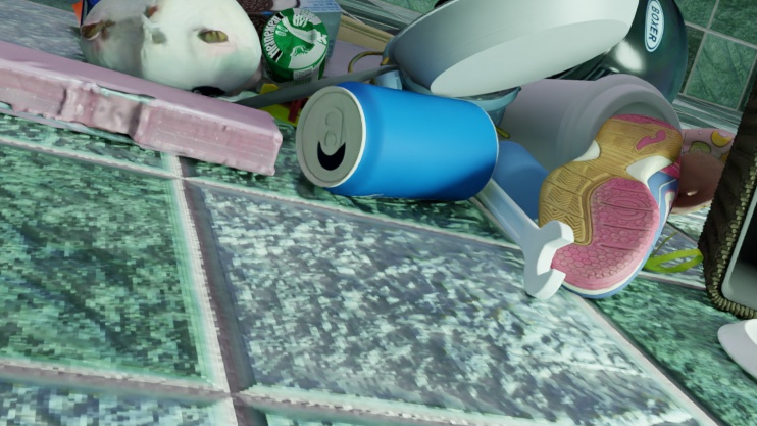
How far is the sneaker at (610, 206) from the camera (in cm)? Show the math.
Opposite edges: (610, 117), (609, 294)
Real size across the line of sight ≈ 13.1 cm
Size in pixels = √((610 − 609)² + (294 − 117)²) = 177 px
Focal length ≈ 940 px
Distance from the camera = focal length × real size ÷ size in pixels = 940 × 13.1 ÷ 177 = 69.6 cm
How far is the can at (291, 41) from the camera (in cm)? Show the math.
Opposite edges: (295, 8), (295, 82)
Real size across the line of sight ≈ 6.2 cm
Size in pixels = 82 − 8 = 74 px
Distance from the camera = focal length × real size ÷ size in pixels = 940 × 6.2 ÷ 74 = 78.8 cm
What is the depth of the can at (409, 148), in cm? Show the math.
Opposite edges: (295, 131), (497, 157)
Real size across the line of sight ≈ 14.9 cm
Size in pixels = √((497 − 295)² + (157 − 131)²) = 204 px
Distance from the camera = focal length × real size ÷ size in pixels = 940 × 14.9 ÷ 204 = 68.7 cm
